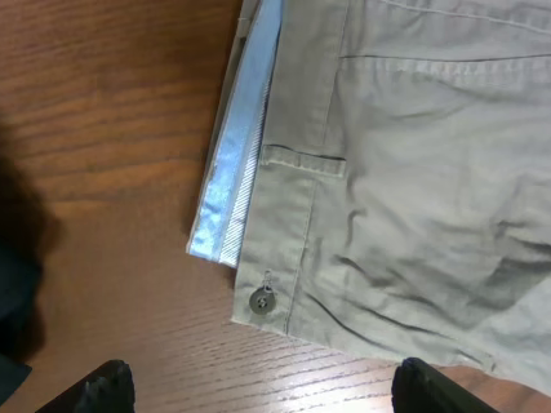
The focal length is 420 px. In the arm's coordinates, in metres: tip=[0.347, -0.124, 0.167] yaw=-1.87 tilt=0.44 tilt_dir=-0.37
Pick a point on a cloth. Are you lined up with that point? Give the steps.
Cloth: pixel (458, 243)
Going straight down, the gripper lands at: (255, 280)
Error right in the picture ~ 0.132 m
Error up in the picture ~ 0.025 m
Picture right, in the arm's axes = (cos(yaw), sin(yaw)) = (cos(-1.87), sin(-1.87)) = (-0.295, -0.956)
Picture up, in the arm's axes = (-sin(yaw), cos(yaw)) = (0.956, -0.295)
Move = error right * picture right + error up * picture up = 0.132 * (-0.295, -0.956) + 0.025 * (0.956, -0.295) = (-0.015, -0.134) m
New position = tip + move = (0.347, -0.124) + (-0.015, -0.134) = (0.332, -0.258) m
Length of the move = sqrt((-0.015)**2 + (-0.134)**2) = 0.135 m
Lined up (within 0.02 m)? 0.135 >= 0.02, so no
